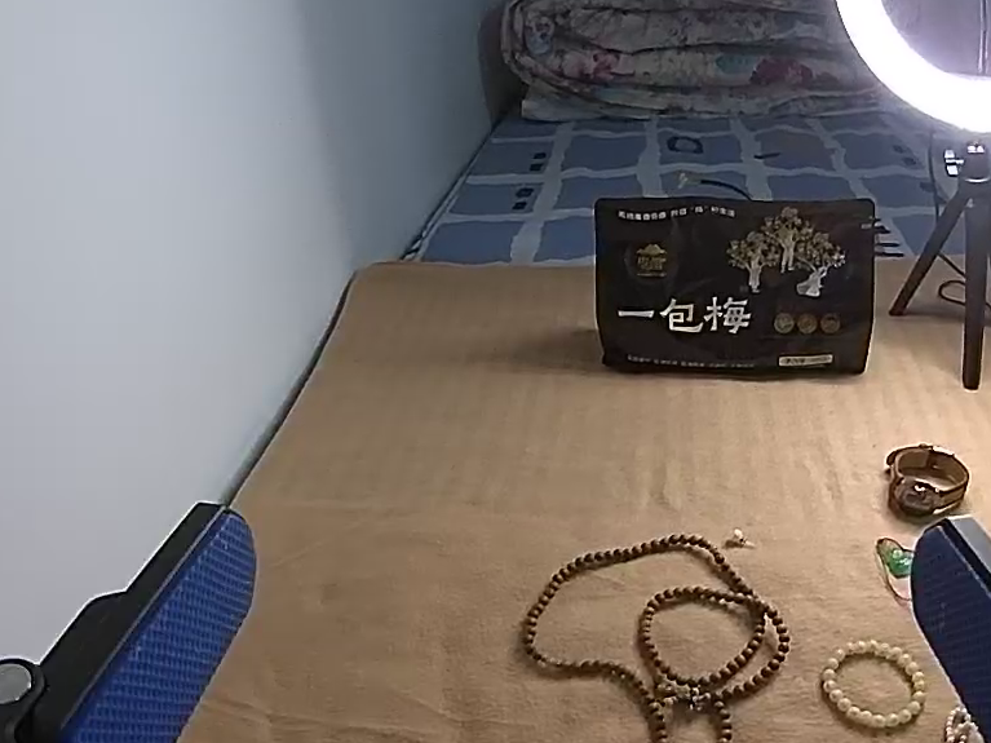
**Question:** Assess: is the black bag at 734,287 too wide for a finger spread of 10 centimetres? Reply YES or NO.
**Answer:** YES

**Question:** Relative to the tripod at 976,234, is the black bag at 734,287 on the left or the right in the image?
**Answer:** left

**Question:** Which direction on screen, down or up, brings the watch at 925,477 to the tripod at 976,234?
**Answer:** up

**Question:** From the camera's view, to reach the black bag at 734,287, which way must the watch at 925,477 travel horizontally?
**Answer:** left

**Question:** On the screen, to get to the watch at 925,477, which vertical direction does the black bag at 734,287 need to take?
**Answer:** down

